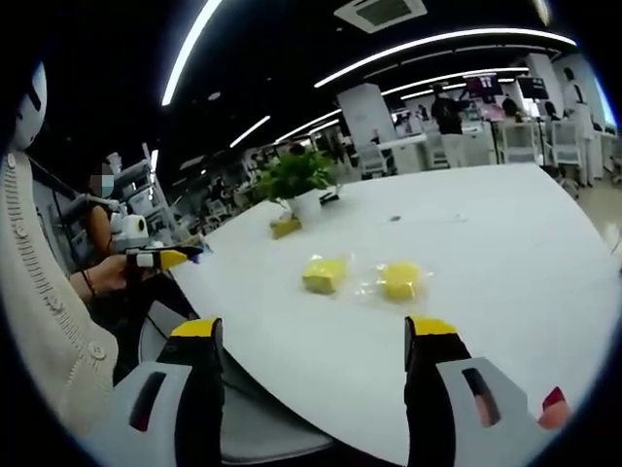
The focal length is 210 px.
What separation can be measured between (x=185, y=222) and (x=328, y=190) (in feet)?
17.395

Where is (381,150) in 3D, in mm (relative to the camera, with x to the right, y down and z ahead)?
(1155, -1336, 3142)

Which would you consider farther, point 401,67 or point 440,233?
point 401,67

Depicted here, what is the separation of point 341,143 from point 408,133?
1.927 m

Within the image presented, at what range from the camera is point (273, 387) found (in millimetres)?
257

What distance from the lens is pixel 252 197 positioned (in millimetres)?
5404

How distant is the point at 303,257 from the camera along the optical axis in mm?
650

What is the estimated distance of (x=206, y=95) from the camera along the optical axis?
2.733 meters

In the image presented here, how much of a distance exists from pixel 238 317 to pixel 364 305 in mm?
317

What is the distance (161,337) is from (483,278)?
2.033 ft

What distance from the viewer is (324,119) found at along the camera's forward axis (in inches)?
206.01

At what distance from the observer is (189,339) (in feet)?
0.251

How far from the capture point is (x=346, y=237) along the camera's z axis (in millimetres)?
660

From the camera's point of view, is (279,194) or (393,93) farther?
(393,93)

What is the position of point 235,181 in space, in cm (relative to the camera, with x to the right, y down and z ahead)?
(-218.1, -137.3, 544.3)

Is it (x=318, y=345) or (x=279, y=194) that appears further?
(x=279, y=194)

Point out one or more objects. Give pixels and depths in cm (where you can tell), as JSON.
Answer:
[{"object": "square block", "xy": [326, 274], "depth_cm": 43.9}, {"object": "table", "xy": [505, 253]}, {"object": "plant", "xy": [294, 180], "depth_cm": 85.5}, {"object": "knitted sleeve", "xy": [39, 302]}, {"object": "round block", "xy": [401, 280], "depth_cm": 33.3}]

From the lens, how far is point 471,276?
0.296 meters
